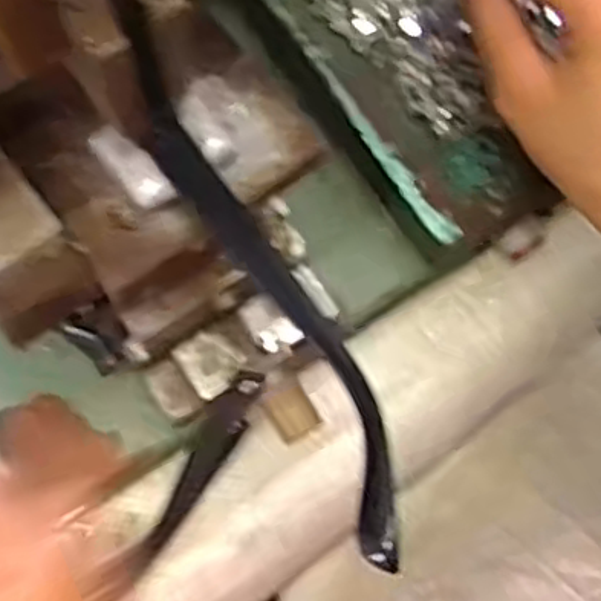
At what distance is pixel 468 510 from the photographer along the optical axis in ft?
1.747

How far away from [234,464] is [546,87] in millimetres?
219

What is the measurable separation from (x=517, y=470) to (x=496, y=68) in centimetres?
25.4

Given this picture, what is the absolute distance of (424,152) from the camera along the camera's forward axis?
1.372 feet

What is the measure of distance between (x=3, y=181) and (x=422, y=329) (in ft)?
0.865

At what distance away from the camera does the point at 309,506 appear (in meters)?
0.452

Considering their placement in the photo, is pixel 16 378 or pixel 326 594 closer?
pixel 16 378

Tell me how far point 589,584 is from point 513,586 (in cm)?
3.7

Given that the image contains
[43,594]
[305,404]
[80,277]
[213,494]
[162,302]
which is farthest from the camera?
[213,494]

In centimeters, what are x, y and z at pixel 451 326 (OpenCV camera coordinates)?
(7.6, 1.3, 47.4)

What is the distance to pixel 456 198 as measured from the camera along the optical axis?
41.5 cm

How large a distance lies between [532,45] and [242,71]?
13.6cm

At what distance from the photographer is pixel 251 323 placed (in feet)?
1.297

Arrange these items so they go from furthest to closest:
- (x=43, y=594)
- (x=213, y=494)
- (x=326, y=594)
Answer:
1. (x=326, y=594)
2. (x=213, y=494)
3. (x=43, y=594)

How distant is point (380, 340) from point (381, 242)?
5.6cm

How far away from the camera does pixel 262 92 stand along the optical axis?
0.287m

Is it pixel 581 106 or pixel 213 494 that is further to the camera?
pixel 213 494

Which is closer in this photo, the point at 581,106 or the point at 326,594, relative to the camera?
the point at 581,106

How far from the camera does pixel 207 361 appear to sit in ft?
1.270

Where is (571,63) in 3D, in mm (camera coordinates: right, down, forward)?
(102, -90, 354)

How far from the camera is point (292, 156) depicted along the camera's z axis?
0.278m

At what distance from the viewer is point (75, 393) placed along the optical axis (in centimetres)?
40.8

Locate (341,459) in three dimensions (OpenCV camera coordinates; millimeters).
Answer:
(19, 76, 451)
